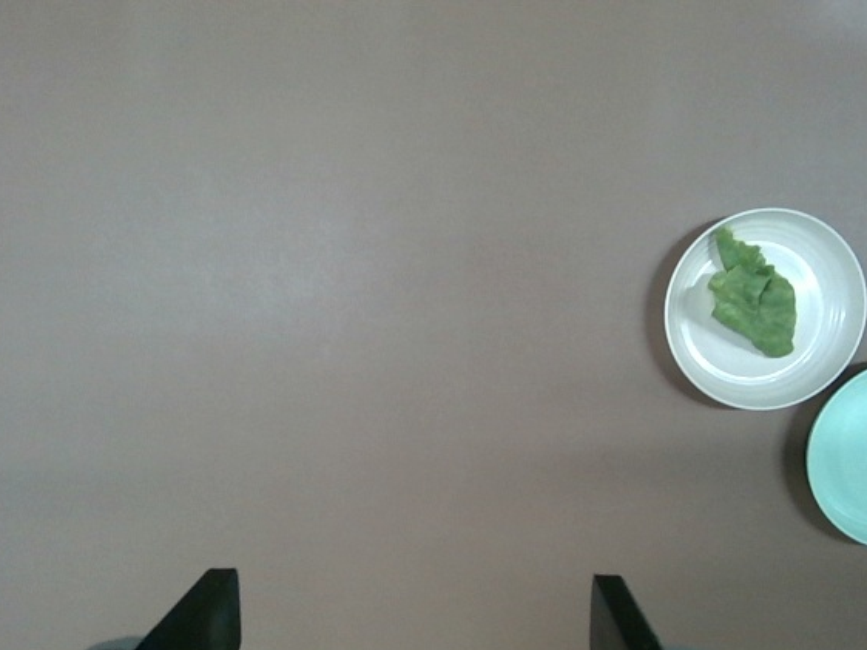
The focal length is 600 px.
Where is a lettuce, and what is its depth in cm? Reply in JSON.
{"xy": [756, 297], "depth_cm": 58.1}
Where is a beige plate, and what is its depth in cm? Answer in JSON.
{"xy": [702, 340], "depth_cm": 60.3}
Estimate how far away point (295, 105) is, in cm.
59.8
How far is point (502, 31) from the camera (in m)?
0.586
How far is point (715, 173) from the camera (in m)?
0.596
